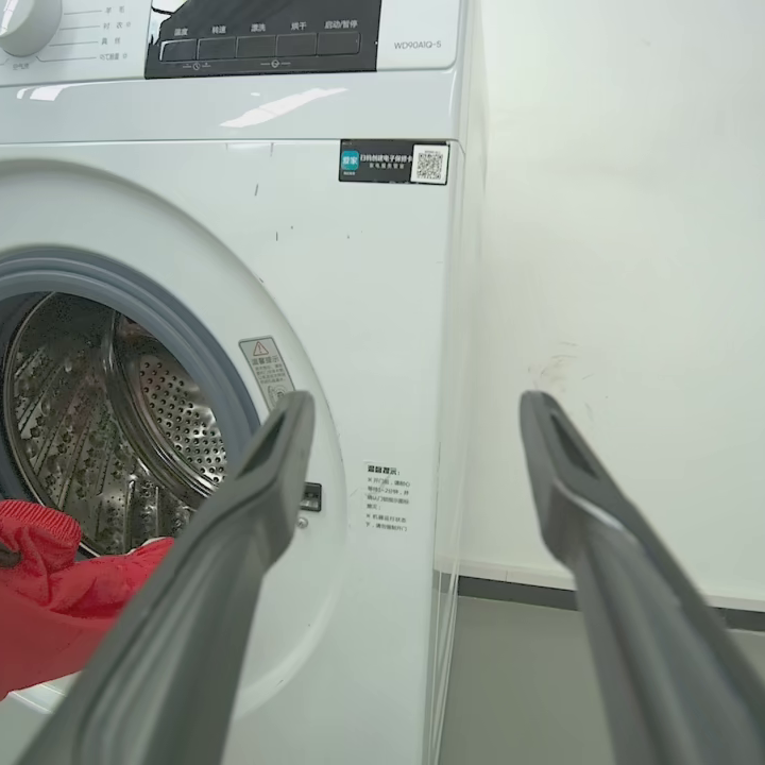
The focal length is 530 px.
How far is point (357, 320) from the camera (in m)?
0.338
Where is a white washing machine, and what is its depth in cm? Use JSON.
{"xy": [169, 179], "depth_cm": 34.2}
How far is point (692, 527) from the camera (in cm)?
95.6
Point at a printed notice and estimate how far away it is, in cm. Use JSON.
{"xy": [386, 485], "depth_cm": 35.9}
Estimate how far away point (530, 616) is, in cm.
99.4
